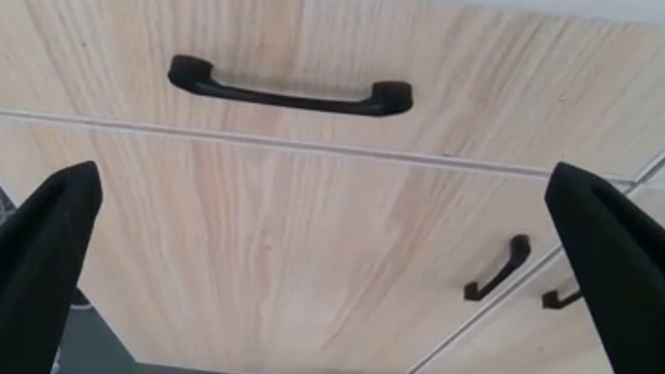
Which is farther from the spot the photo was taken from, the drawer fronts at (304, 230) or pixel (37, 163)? I'd go with the drawer fronts at (304, 230).
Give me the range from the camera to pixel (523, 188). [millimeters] Around 378 millimetres.
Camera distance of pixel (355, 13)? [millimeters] It's about 262 millimetres away.
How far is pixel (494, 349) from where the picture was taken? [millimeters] 688 millimetres.
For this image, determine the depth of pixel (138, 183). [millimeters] Approximately 401 millimetres.
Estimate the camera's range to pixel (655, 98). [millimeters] That's 297 millimetres.
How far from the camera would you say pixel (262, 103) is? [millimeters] Its depth is about 293 millimetres.
